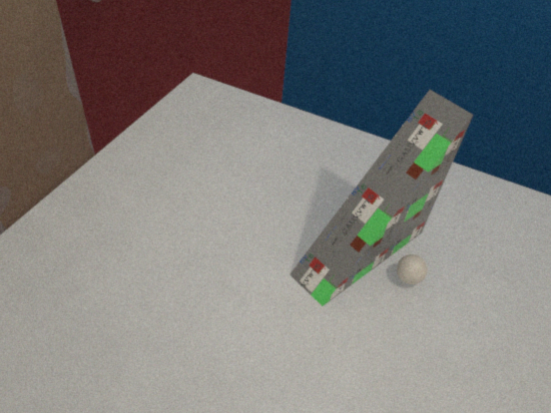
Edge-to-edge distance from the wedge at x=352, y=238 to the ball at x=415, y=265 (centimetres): 1.3
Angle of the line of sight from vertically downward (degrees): 44
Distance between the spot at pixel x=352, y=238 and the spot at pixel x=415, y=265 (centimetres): 6.0
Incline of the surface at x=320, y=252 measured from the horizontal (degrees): 46
